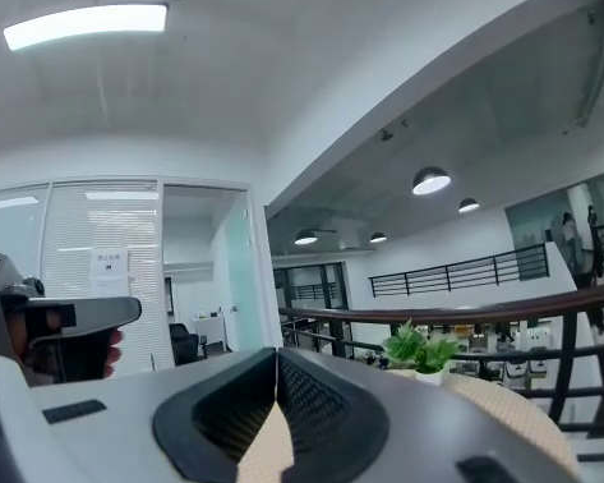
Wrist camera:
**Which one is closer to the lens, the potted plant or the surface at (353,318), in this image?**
The potted plant

